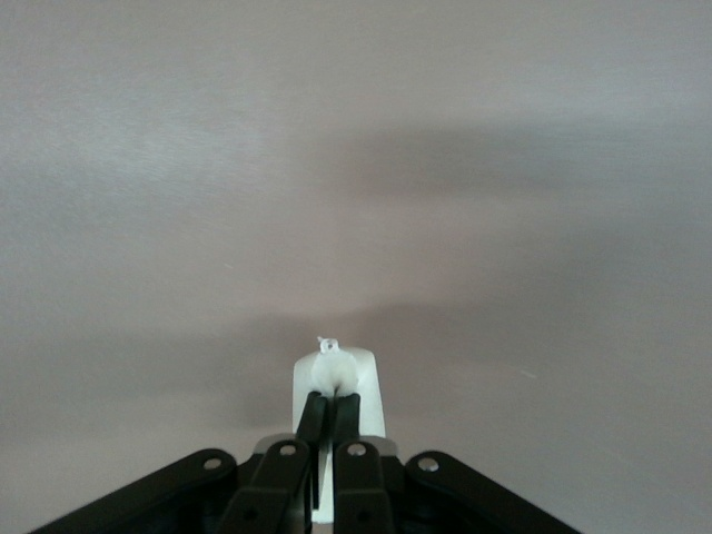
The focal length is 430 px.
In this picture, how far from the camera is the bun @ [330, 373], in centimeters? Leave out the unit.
16.4
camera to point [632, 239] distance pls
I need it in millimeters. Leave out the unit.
222
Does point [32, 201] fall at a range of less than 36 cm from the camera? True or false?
True.
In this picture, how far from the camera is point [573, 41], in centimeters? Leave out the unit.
19.6
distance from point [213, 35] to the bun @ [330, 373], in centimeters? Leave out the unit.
15.5
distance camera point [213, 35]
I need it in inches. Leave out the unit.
7.4
